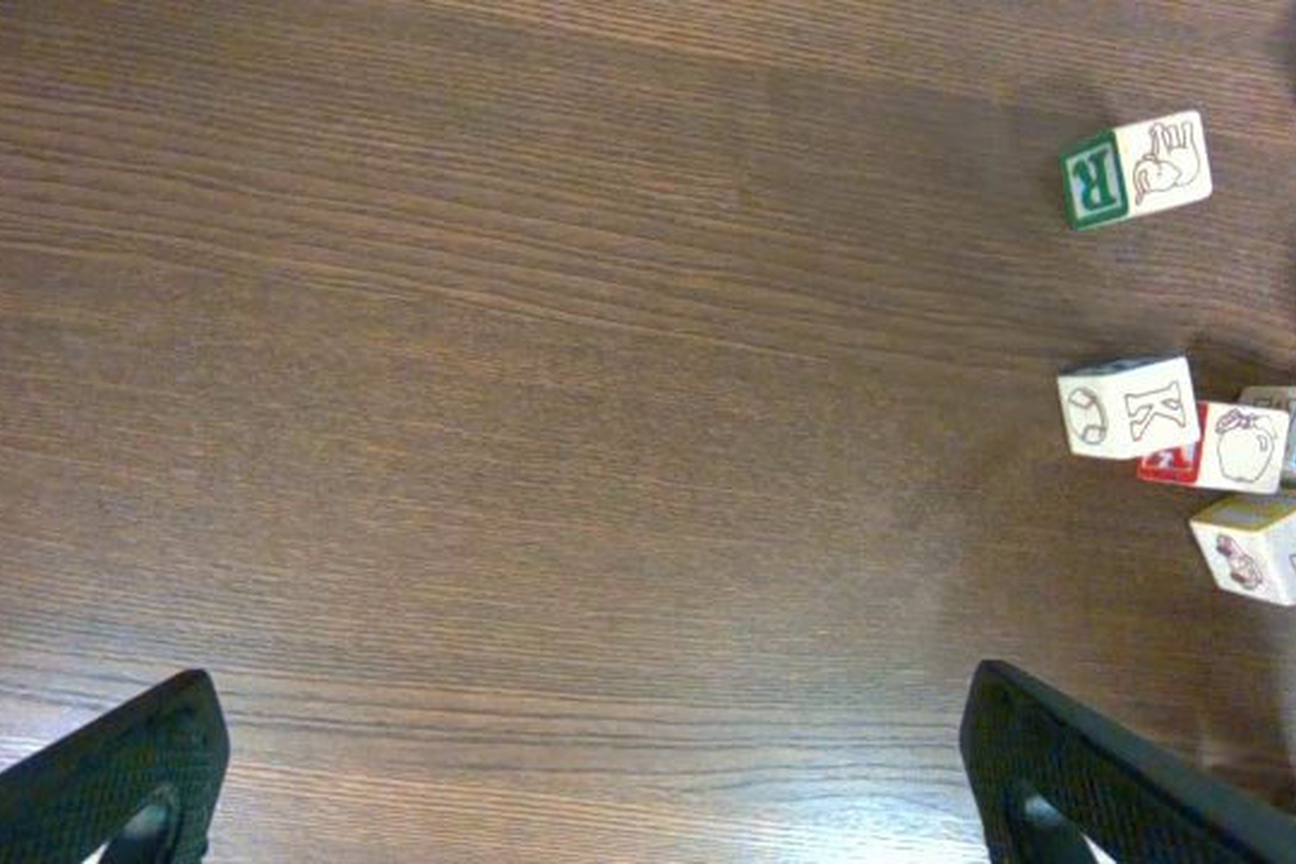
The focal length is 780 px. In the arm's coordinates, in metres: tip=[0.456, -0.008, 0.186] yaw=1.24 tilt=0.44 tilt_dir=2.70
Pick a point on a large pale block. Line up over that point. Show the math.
Large pale block: at (1129, 397)
Going straight down, the gripper lands at: (568, 515)
Error right in the picture ≈ 0.194 m
Error up in the picture ≈ 0.044 m
Picture right, in the arm's axes = (cos(yaw), sin(yaw)) = (cos(1.24), sin(1.24)) = (0.325, 0.946)
Picture up, in the arm's axes = (-sin(yaw), cos(yaw)) = (-0.946, 0.325)
Move = error right · picture right + error up · picture up = 0.194 · (0.325, 0.946) + 0.044 · (-0.946, 0.325) = (0.021, 0.198) m
New position = tip + move = (0.456, -0.008) + (0.021, 0.198) = (0.477, 0.190) m
Length of the move = √(0.021² + 0.198²) = 0.199 m
Lined up before the move (within 0.02 m)? 0.199 ≥ 0.02, so no
